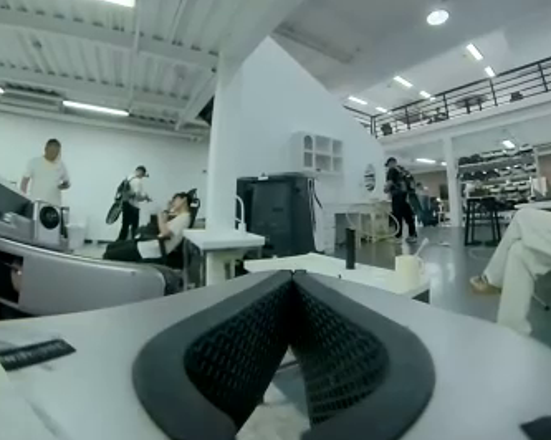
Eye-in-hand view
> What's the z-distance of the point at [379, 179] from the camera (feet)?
16.1 ft from the camera.
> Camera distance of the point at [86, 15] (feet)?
5.5 ft.
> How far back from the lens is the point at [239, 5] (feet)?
The depth is 5.6 ft.
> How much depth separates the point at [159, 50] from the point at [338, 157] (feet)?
The point at [338, 157] sits 6.0 ft further back.
